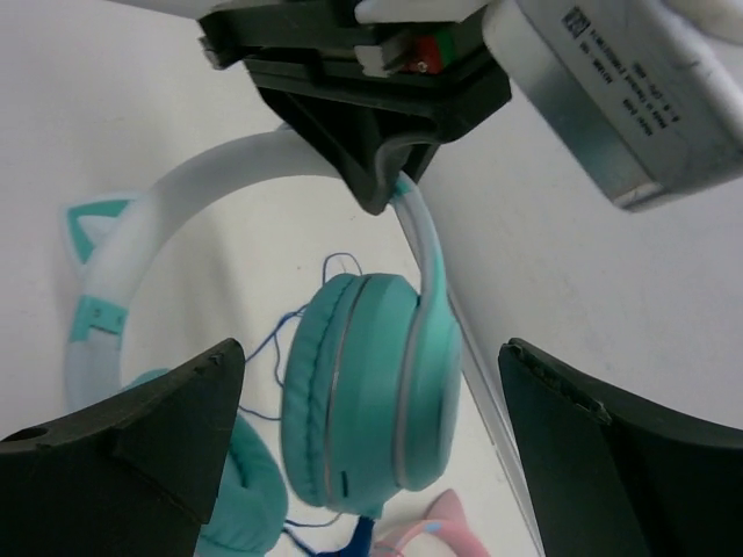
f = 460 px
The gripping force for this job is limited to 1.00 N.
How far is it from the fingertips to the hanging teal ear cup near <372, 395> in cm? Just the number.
1.7
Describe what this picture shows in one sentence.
A black gripper at the top holds a pair of mint-green headphones with a cat ear on the band, with a blue cable and a pink cat-eared item behind them and two dark gripper fingers in the foreground.
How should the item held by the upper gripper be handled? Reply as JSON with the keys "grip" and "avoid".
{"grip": "hold the band gently but firmly", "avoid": "bending or twisting the band too far"}
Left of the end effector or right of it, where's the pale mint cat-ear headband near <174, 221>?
left
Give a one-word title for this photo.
Headphones
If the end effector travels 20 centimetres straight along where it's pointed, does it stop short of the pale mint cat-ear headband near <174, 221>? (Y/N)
N
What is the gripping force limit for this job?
1.00 N
